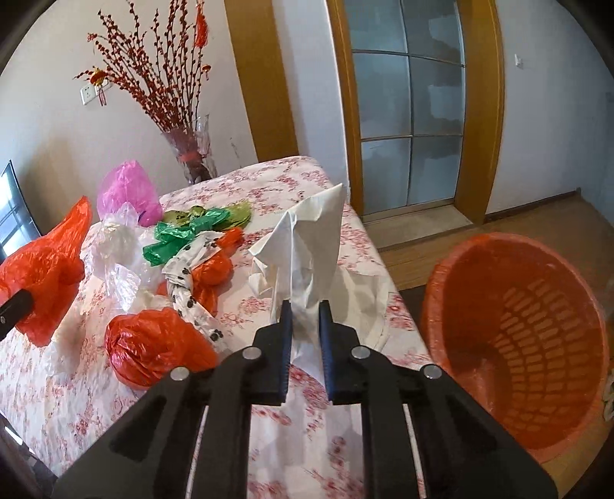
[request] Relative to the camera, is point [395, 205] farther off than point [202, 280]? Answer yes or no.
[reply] Yes
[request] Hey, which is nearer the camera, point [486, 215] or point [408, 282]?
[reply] point [408, 282]
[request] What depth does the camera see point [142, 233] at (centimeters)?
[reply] 26.5
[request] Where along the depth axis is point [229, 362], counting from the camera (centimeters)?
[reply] 7.3
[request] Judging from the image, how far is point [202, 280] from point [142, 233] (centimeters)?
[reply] 14.8
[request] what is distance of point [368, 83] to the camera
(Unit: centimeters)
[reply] 97.7
